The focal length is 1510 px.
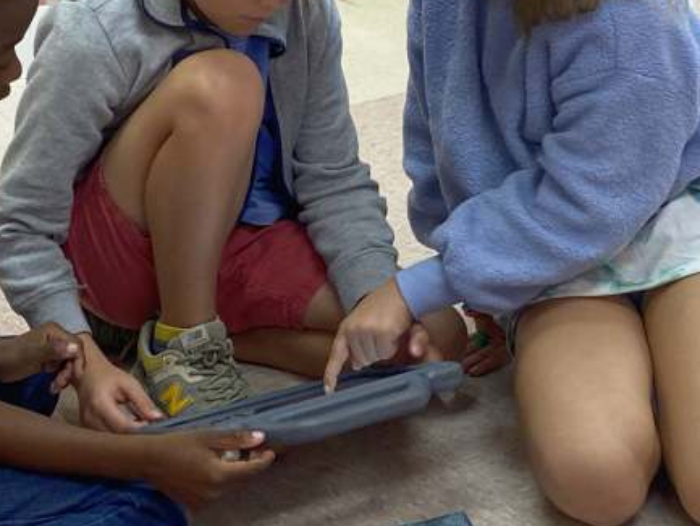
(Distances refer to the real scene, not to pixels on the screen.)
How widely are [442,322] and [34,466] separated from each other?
1.34ft

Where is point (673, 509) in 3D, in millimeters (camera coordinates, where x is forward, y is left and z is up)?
(1137, -242, -184)

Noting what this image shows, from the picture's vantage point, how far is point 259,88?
4.00 feet

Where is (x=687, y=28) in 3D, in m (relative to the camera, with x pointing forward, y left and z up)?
(1.14, -0.26, 0.18)

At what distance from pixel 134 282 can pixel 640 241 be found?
0.42 metres

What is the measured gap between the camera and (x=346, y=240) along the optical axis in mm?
1310

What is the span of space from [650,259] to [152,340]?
1.38 ft

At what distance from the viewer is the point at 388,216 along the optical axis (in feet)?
5.34

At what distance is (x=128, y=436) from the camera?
1060 mm

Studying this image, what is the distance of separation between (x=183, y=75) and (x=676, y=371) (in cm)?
45

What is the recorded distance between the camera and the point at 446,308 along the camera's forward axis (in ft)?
4.33

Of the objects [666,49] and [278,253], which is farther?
[278,253]

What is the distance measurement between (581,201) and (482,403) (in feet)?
0.80

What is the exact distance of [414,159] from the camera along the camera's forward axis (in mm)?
1319

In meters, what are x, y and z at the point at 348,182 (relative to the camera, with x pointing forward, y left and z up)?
(1.34, 0.00, 0.07)

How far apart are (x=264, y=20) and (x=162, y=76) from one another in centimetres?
9

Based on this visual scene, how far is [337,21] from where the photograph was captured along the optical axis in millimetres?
1312

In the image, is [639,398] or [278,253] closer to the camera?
[639,398]

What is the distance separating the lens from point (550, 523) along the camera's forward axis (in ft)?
3.71

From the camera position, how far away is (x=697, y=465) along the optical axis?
1.08 m
